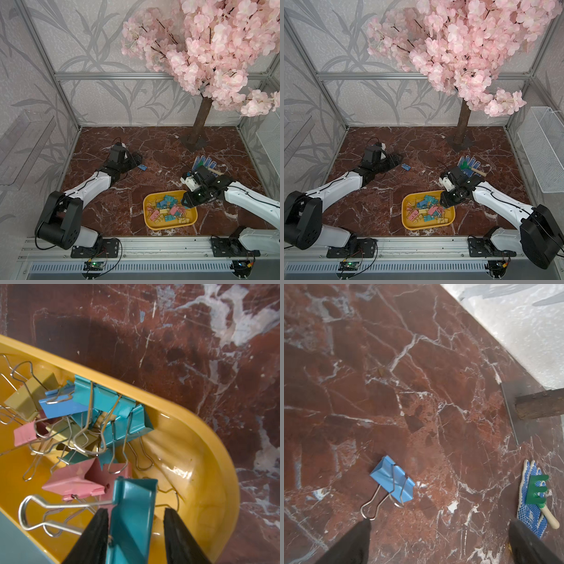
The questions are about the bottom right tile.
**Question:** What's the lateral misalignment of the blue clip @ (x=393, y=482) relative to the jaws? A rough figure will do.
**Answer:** Left 48 mm

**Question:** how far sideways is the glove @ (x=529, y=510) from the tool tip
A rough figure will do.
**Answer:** Right 205 mm

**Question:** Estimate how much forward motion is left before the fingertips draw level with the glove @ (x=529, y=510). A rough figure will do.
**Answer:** 212 mm

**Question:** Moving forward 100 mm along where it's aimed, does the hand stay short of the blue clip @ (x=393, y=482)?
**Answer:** No

